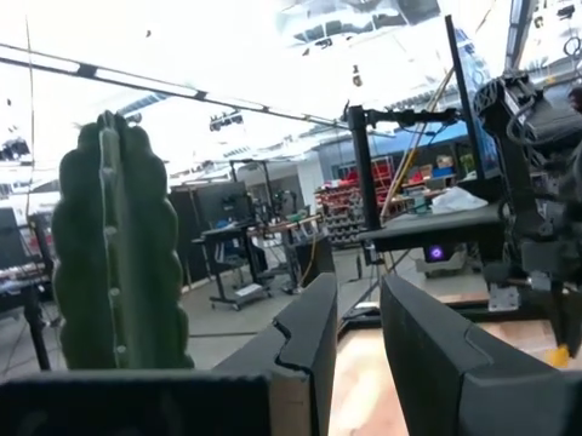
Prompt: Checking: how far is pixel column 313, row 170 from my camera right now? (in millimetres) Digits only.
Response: 5293

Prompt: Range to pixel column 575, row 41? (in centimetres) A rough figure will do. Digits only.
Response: 448

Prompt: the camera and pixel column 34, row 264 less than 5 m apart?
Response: Yes

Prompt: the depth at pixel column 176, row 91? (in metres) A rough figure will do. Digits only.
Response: 4.69

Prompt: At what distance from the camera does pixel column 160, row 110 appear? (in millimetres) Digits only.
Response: 5124

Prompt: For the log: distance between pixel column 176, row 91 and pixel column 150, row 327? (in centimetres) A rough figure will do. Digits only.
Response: 488

